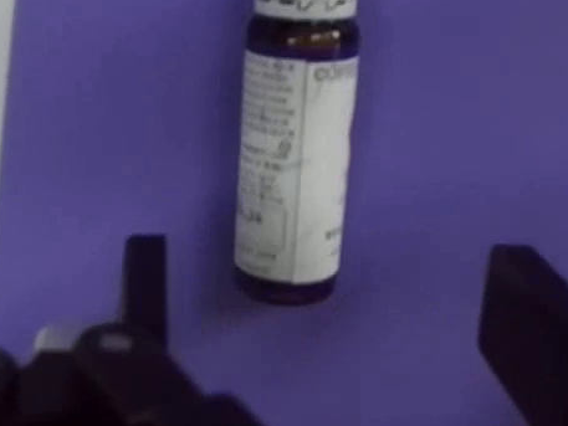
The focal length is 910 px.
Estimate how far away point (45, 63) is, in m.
0.203
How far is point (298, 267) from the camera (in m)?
0.204
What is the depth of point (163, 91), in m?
0.205
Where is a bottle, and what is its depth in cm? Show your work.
Position in the image: (302, 44)
Opposite edges: (241, 118), (350, 126)
Size in the image = √((350 - 241)² + (126 - 118)²) = 109 px
Actual size ≈ 2.3 cm
Distance = focal length × actual size / size in the image = 910 × 2.3 / 109 = 19.2 cm
